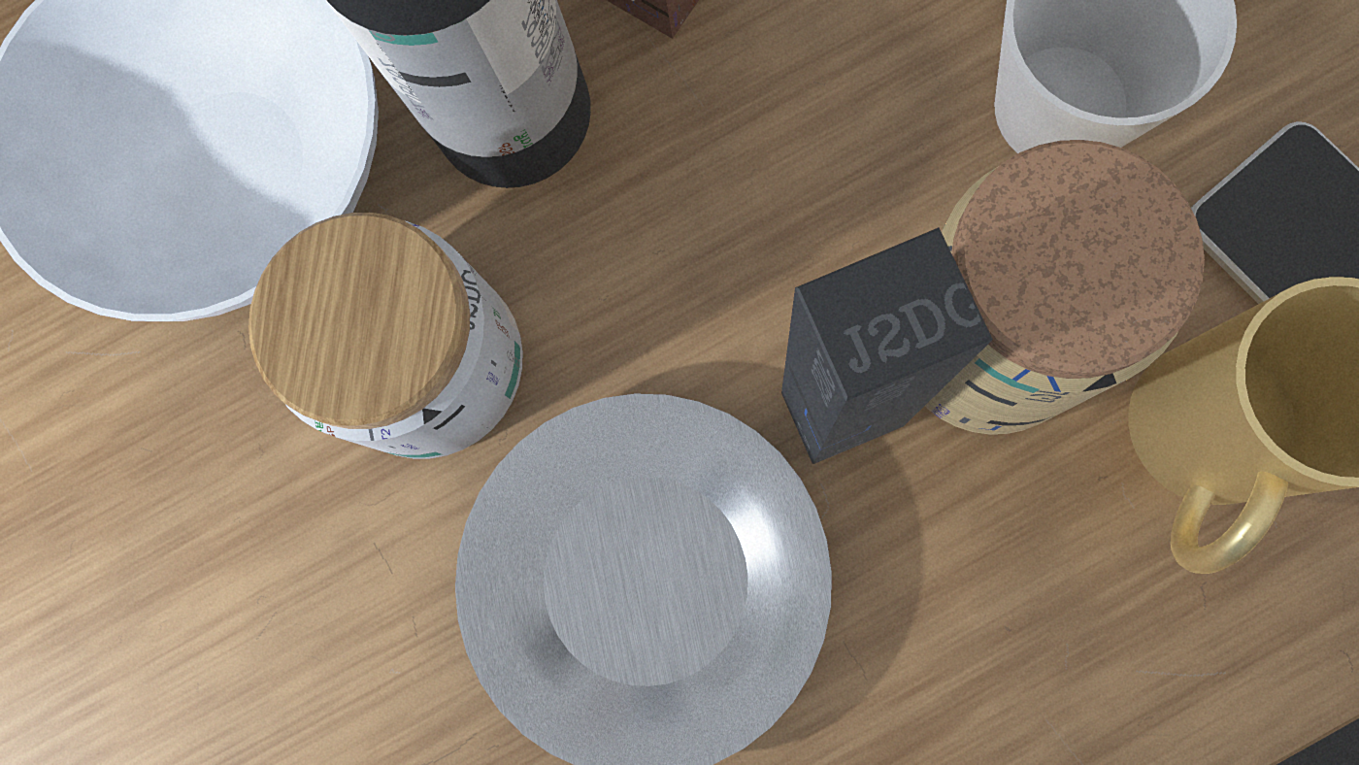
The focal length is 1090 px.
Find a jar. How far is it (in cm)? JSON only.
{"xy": [384, 337], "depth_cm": 40.4}
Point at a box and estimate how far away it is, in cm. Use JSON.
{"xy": [878, 344], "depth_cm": 29.7}
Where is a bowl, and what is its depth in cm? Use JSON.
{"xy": [176, 146], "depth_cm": 52.4}
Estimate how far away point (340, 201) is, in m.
0.50
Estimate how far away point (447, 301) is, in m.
0.41
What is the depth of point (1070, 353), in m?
0.34
